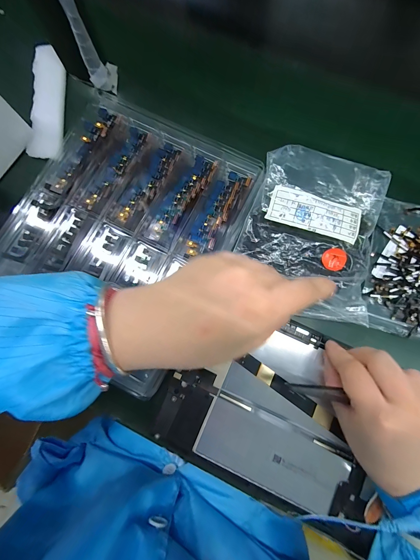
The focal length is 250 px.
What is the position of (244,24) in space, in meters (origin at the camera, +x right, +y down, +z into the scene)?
(0.117, -0.857, 0.842)

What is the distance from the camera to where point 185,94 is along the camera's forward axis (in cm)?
91.6

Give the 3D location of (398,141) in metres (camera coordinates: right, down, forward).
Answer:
(0.421, -0.309, 0.558)

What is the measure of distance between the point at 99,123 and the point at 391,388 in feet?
1.243

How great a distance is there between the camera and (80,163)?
0.284 metres

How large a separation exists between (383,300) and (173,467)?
0.347 m

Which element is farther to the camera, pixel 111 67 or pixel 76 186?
pixel 111 67

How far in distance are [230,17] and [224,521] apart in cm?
126.5

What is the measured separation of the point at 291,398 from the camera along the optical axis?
235 mm

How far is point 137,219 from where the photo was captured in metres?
0.272

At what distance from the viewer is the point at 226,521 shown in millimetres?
315

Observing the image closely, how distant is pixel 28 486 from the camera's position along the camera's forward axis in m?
0.360

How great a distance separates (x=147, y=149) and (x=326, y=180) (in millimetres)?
204

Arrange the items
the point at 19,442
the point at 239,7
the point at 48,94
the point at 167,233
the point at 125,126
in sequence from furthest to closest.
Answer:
the point at 239,7, the point at 19,442, the point at 48,94, the point at 125,126, the point at 167,233

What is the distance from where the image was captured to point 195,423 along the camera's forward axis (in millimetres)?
231

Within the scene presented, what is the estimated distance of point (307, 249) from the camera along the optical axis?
0.268m

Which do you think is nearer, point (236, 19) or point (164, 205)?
point (164, 205)

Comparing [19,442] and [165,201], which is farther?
[19,442]

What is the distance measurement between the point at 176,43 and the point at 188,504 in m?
1.161

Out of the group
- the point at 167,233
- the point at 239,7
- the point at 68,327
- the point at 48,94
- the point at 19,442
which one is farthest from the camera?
the point at 239,7

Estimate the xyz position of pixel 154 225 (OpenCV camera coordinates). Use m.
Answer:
(-0.060, -0.059, 0.269)

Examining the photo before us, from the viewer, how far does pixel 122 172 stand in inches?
11.24

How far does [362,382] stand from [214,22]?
112.2 cm
